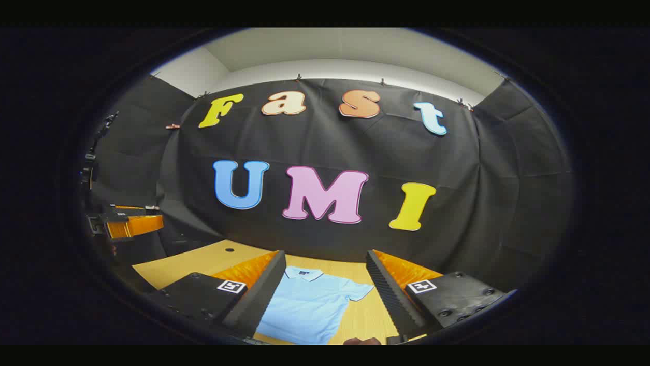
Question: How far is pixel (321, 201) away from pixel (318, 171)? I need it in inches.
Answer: Roughly 6.0 inches in a straight line.

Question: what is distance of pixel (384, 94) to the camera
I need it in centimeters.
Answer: 62.4 centimeters.

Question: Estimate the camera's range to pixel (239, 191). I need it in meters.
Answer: 0.738 meters from the camera.

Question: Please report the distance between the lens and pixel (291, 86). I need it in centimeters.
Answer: The camera is 65.8 centimeters from pixel (291, 86).

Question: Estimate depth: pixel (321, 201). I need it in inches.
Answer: Approximately 27.7 inches.

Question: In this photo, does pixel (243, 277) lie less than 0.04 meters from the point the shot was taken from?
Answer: No

